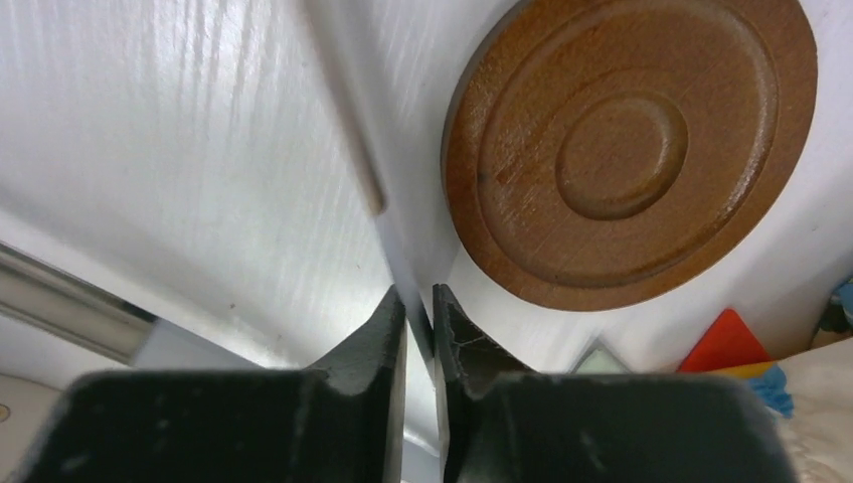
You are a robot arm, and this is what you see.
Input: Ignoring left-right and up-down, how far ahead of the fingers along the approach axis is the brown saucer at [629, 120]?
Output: 0.026 m
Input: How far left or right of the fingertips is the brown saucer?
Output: right: 0.061 m
